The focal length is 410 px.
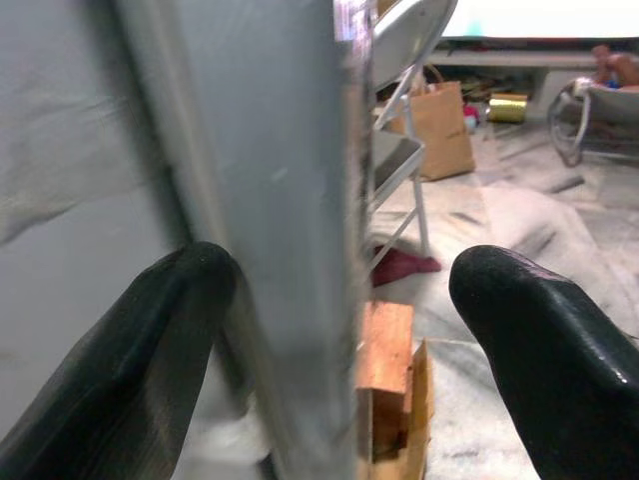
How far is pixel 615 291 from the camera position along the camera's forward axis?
37.78 inches

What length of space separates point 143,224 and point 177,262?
2.7 centimetres

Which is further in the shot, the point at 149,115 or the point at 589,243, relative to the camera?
the point at 589,243

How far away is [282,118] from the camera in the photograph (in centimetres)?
8.4

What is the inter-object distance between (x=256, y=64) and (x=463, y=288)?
0.067 meters

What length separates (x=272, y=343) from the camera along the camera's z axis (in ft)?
0.398

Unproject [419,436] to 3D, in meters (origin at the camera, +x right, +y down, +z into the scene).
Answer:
(0.185, 0.374, 0.770)

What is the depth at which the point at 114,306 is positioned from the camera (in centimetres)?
6.9

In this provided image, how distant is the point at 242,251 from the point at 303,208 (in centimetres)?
2.0

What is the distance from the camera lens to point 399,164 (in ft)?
2.931

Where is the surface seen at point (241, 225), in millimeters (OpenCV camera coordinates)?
(-20, -3, 99)

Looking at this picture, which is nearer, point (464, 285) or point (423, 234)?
point (464, 285)

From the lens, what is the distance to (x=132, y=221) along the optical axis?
0.098 metres

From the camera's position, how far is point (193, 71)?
0.074 meters

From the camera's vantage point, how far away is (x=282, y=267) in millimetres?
104

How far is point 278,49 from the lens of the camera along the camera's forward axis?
78 mm

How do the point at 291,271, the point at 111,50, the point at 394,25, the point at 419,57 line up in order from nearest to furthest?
the point at 111,50, the point at 291,271, the point at 394,25, the point at 419,57

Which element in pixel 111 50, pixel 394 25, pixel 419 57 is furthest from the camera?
pixel 419 57

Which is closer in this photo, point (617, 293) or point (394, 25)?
point (394, 25)

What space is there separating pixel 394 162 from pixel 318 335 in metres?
0.818

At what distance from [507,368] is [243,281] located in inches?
2.57

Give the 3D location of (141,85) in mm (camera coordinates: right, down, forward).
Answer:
(-34, -29, 76)

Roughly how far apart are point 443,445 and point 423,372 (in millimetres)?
142
